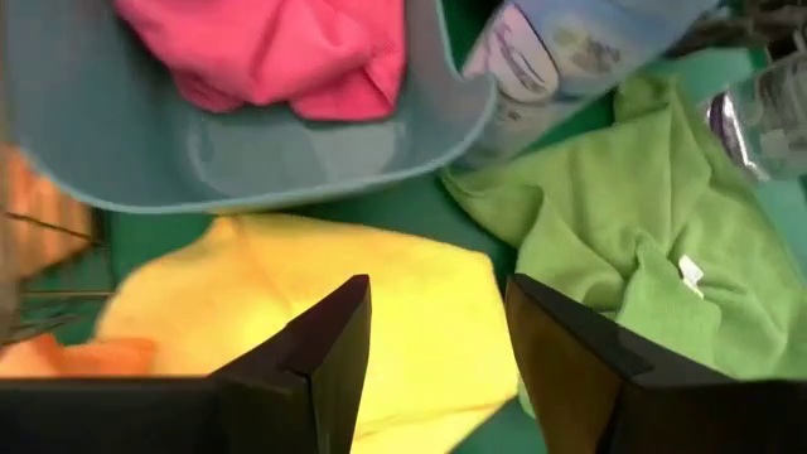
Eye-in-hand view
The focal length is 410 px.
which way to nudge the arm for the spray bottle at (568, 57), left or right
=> To center on the spray bottle at (568, 57), the arm must translate right.
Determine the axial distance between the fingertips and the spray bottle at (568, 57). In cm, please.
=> The axial distance from the jaws to the spray bottle at (568, 57) is 6.6 centimetres.
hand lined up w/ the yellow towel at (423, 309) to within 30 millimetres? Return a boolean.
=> false
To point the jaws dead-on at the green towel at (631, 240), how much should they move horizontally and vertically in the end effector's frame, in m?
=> In the gripper's frame, pointing the fingers straight at the green towel at (631, 240) calls for a shift of 0.154 metres to the right and 0.055 metres down.
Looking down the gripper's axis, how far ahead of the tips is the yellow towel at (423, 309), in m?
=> The gripper's remaining advance to be level with the yellow towel at (423, 309) is 0.112 metres.
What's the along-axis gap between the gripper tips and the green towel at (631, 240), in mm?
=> In the pointing direction, the distance still to close between the jaws and the green towel at (631, 240) is 176 millimetres.
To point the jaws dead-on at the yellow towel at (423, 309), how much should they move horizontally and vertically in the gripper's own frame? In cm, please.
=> The alignment correction needed for the yellow towel at (423, 309) in gripper coordinates is 0.2 centimetres to the right and 7.2 centimetres down.
